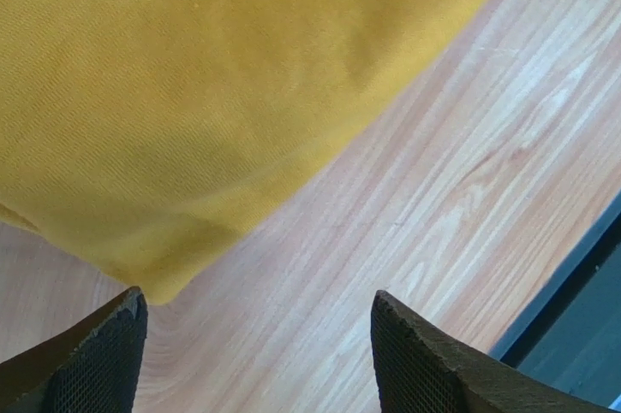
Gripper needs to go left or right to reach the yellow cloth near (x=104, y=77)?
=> Should be left.
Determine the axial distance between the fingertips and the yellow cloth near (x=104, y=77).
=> About 0.016 m, forward only.
